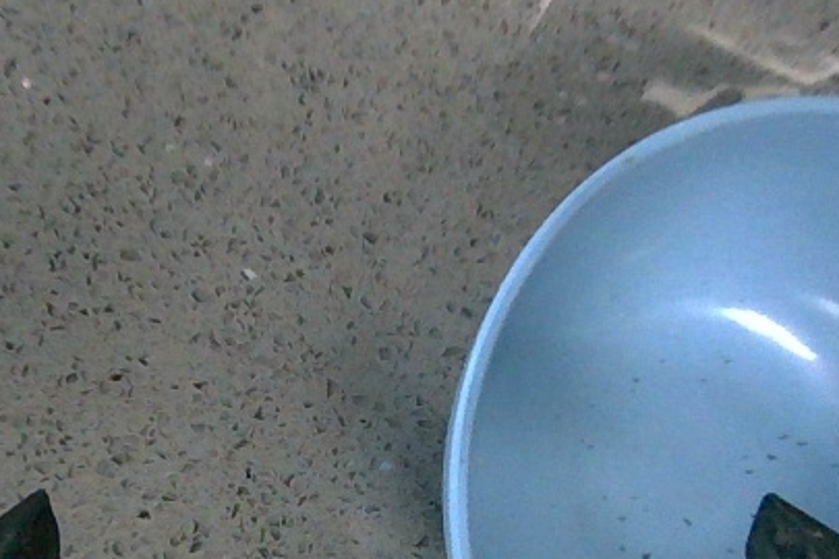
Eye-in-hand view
To line the gripper up with the blue bowl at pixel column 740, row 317, it needs to move 3 inches to the right.
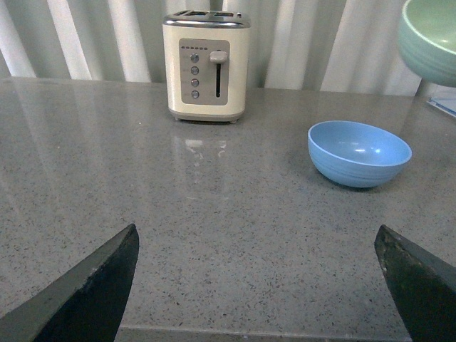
To line the gripper up with the green bowl at pixel column 437, row 23, it needs to move 9 inches to the right.
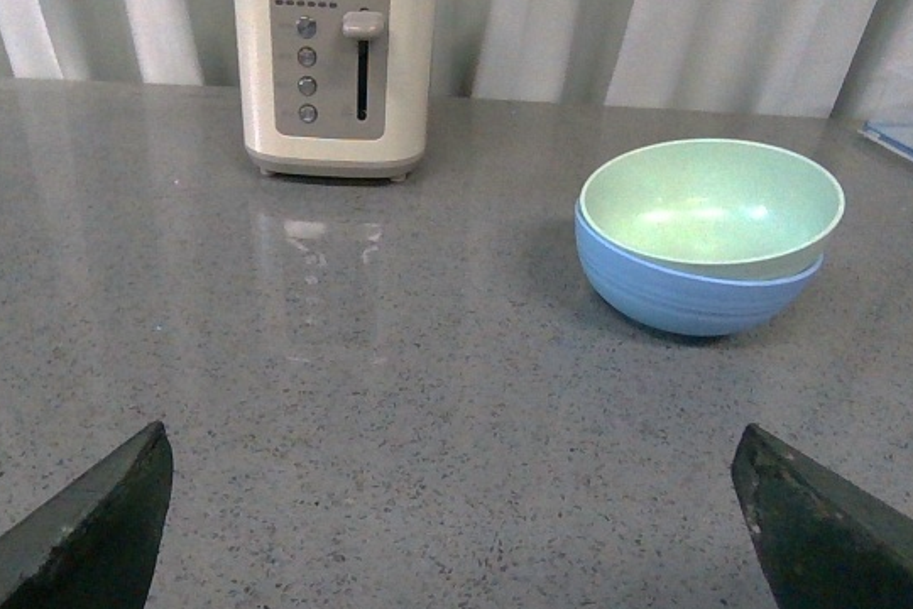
To line the gripper up with the green bowl at pixel column 709, row 207, it needs to move 8 inches to the right.
